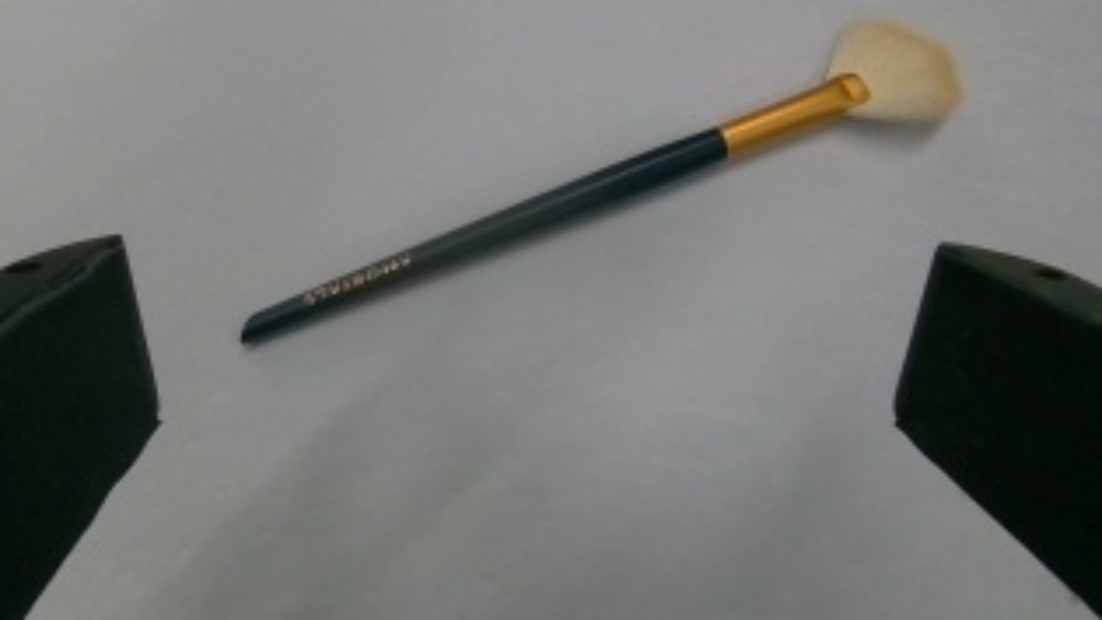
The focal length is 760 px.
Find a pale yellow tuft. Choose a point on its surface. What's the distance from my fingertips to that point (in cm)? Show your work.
Where the fingertips would meet: at (516, 303), depth ~ 10.8 cm
Pale yellow tuft: at (886, 54), depth ~ 17.2 cm
Forward = object depth - fingertip depth = 17.2 - 10.8 = 6.4 cm
Right of the fingertips ~ 8.7 cm
Down from the fingertips ~ -6.0 cm
Distance = sqrt(forward**2 + right**2 + down**2) = sqrt(6.4**2 + 8.7**2 + (-6.0)**2) = 12.4 cm
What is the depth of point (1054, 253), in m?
0.164
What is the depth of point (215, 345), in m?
0.157
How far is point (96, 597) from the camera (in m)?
0.146
